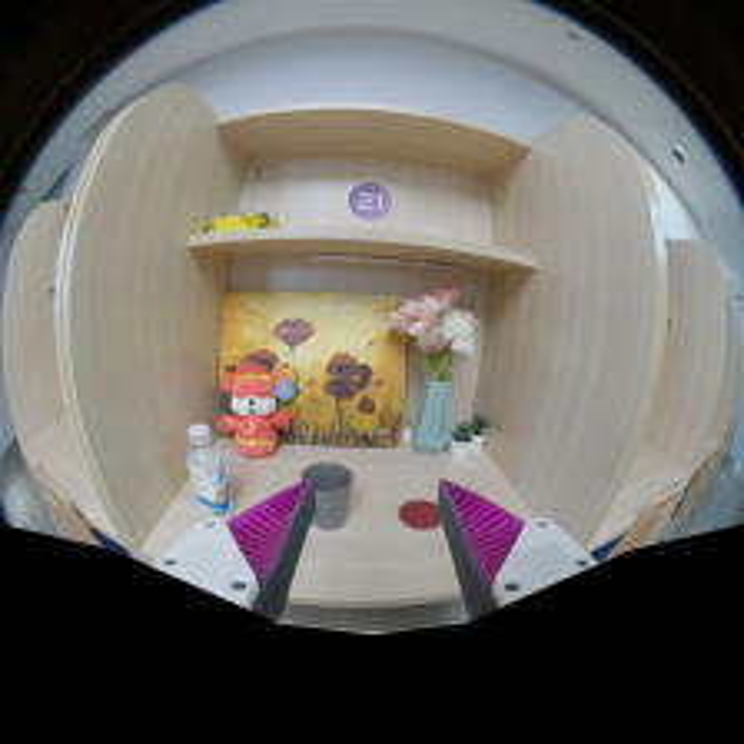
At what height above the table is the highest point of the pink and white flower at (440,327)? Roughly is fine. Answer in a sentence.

It reaches 41 cm.

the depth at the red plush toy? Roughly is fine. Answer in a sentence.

The depth is 63 cm.

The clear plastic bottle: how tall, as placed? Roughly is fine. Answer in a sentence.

I'd say 18 cm.

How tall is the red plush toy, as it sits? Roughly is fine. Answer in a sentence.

Its top is 21 cm up.

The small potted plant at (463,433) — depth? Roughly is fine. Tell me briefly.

71 cm from the camera.

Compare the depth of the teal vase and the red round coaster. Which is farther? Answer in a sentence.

My answer is the teal vase.

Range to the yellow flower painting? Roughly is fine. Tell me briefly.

74 cm, roughly.

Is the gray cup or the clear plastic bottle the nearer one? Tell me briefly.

Closer: the clear plastic bottle

